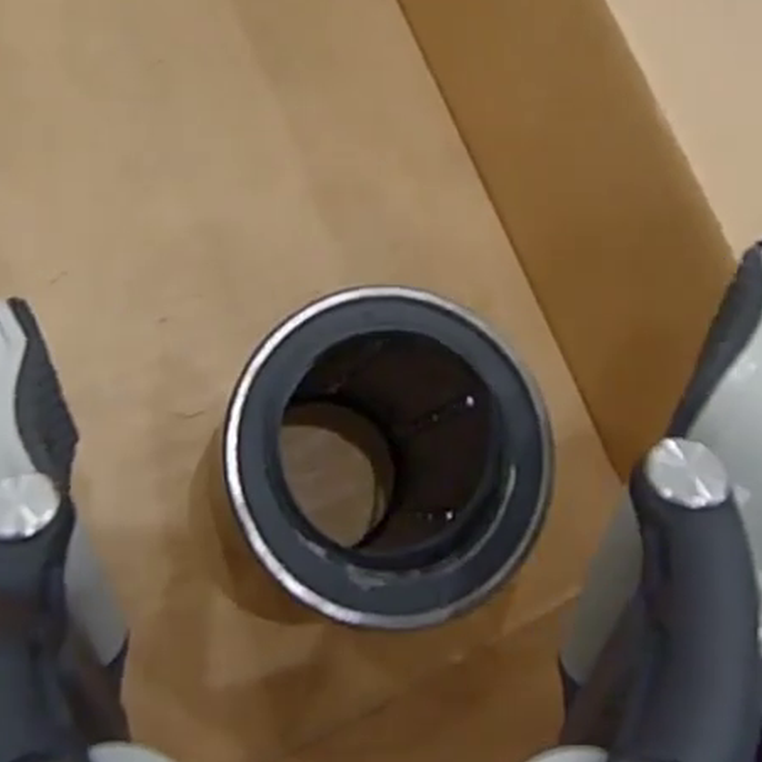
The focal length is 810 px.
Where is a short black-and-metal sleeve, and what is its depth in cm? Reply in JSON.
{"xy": [388, 589], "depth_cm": 11.7}
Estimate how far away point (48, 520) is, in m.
0.087
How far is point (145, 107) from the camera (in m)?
0.199
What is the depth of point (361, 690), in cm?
17.7
